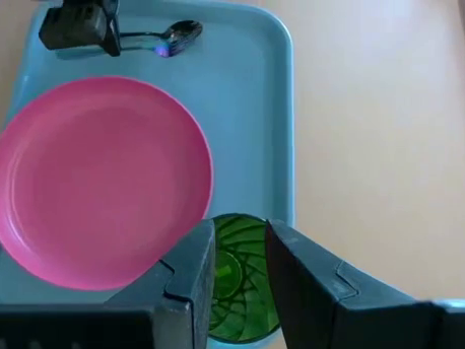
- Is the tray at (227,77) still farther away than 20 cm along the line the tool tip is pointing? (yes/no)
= Yes
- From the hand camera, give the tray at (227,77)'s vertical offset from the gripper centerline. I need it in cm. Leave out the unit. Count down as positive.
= -3.1
